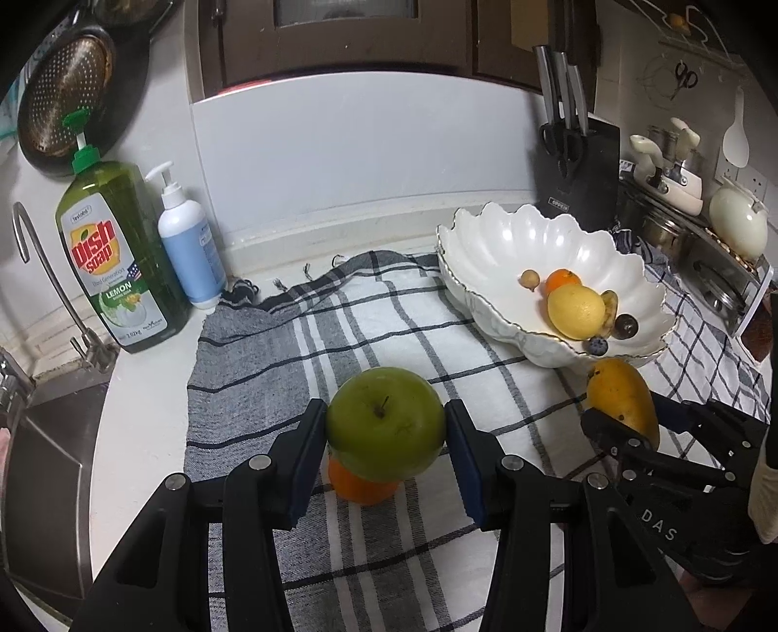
**Question:** Treated as a south-up map, would the green apple lie to the south of the black knife block at [578, 170]?
**Answer:** no

**Question:** If the items were numbered upward starting from the bottom of the picture, which of the white pump bottle at [187, 243] or the green apple gets the larger number?
**Answer:** the white pump bottle

**Question:** To blur out the black knife block at [578, 170] for privacy, which half of the image should I blur, left or right?
**Answer:** right

**Question:** If the image were cropped to keep only x < width / 2, would the white pump bottle at [187, 243] be cut out?
**Answer:** no

**Question:** In the camera's image, would moving the green apple straight to the left head it toward the white pump bottle at [187, 243]?
**Answer:** yes

**Question:** If the arm drove the camera straight at either of the white pump bottle at [187, 243] or the green apple at the same speed, which would leave less time to stop before impact?
**Answer:** the green apple

